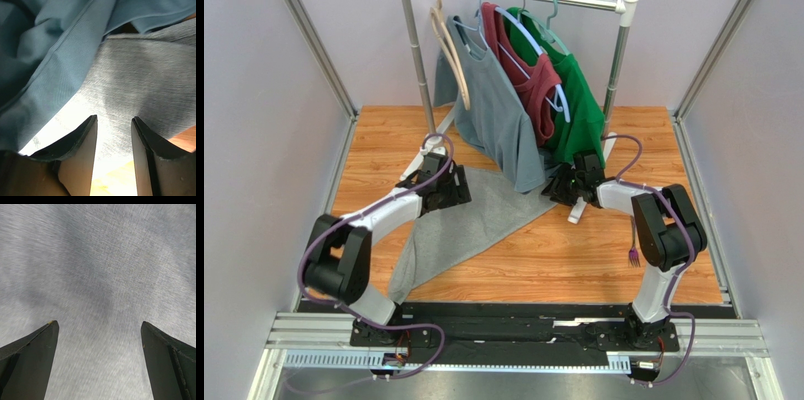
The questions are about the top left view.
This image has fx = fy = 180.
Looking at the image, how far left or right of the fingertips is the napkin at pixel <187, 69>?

Right 4.7 centimeters.

